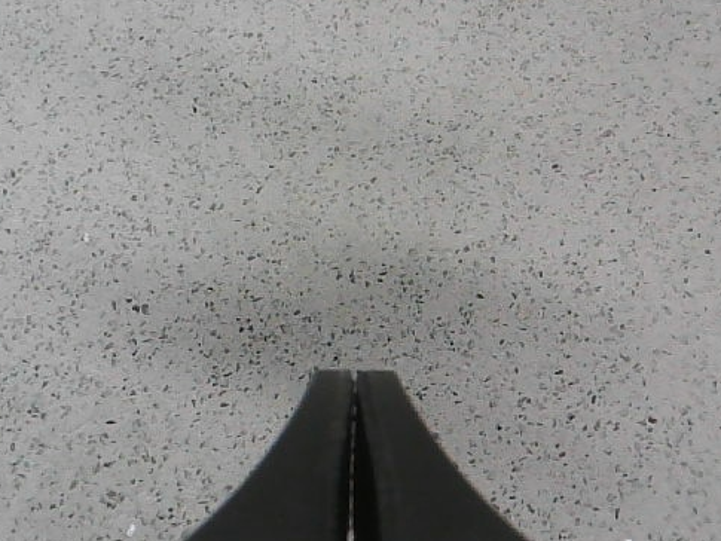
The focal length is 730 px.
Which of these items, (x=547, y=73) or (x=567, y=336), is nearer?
(x=567, y=336)

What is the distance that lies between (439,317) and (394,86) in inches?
4.30

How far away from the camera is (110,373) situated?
0.280 metres

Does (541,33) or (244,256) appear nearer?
(244,256)

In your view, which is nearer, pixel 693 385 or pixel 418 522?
pixel 418 522

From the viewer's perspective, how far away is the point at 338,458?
3.50 inches

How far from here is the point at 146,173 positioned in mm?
310

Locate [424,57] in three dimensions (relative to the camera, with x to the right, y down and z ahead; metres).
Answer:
(0.029, -0.098, 0.333)

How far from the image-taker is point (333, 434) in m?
0.094

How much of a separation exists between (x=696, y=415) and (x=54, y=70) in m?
0.303

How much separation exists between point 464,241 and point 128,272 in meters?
0.137

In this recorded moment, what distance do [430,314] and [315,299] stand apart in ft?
0.150

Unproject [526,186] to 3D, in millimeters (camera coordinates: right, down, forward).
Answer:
(71, -36, 311)

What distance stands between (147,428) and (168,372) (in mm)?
22

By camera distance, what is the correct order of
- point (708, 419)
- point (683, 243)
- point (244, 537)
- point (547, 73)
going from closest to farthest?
point (244, 537), point (708, 419), point (683, 243), point (547, 73)

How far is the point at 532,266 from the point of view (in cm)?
29.8

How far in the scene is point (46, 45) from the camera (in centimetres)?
33.2

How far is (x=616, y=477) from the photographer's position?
0.270 metres

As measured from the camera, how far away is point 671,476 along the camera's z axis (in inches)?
10.66

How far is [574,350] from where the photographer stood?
0.286m

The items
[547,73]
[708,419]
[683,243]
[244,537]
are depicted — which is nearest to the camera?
[244,537]

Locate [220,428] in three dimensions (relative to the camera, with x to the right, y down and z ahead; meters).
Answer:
(-0.052, 0.059, 0.273)

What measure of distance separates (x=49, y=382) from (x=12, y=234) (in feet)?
0.215
